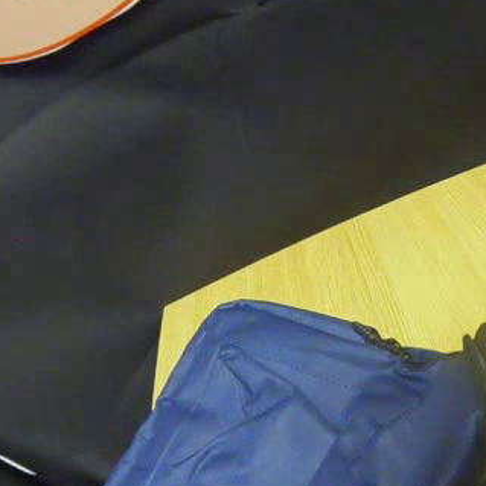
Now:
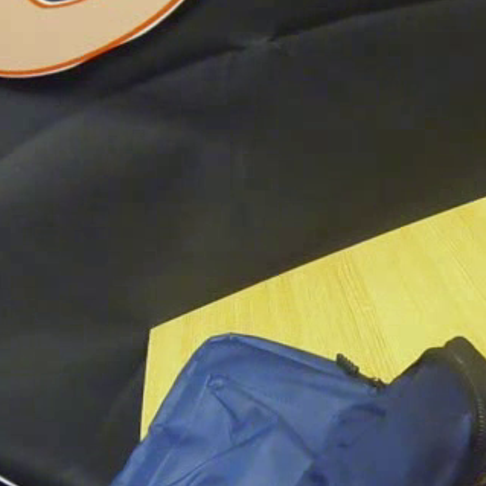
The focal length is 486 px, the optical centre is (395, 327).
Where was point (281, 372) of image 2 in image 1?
[296, 340]
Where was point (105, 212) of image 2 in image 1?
[107, 191]
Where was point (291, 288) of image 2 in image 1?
[303, 258]
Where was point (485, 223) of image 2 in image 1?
out of view
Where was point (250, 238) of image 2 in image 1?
[257, 209]
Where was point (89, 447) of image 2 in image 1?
[102, 429]
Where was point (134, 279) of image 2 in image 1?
[139, 257]
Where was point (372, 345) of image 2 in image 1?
[387, 312]
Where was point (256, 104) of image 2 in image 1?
[251, 70]
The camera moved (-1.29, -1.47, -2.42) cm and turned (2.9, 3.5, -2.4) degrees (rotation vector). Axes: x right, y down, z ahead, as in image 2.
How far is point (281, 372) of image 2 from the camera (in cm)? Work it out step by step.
In image 1: (296, 340)
Lens distortion: too large to triangulate
Depth: about 38.4 cm
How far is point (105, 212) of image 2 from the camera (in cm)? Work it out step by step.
In image 1: (107, 191)
Lens distortion: too large to triangulate
Depth: about 45.4 cm
